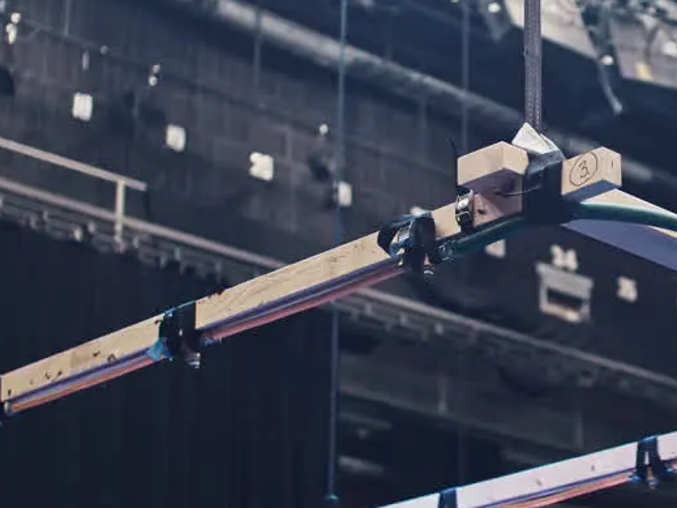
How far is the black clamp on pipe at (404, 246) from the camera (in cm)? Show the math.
Endpoints: (376, 241), (437, 241)
True span ≈ 9.8 cm
Apparent span = 437 - 376 = 61 px
Focal length ≈ 1930 px
Depth = focal length * true span / apparent span = 1930 * 9.8 / 61 = 310.1 cm
